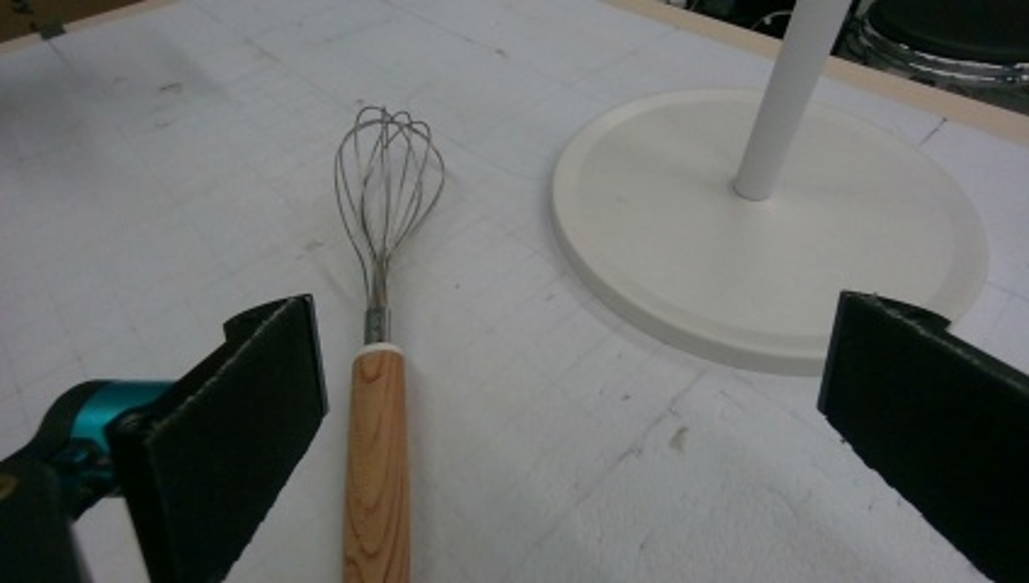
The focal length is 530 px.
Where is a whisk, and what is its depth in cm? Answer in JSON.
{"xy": [387, 154], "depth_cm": 32.6}
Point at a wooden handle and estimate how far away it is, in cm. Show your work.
Position in the image: (377, 513)
Edges: (348, 463), (406, 463)
Apparent size = 406 − 348 = 58 px
Real size ≈ 1.9 cm
Depth = focal length × real size ÷ apparent size = 530 × 1.9 ÷ 58 = 17.4 cm
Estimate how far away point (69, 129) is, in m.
0.364
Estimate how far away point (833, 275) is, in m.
0.229
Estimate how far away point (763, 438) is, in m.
0.194
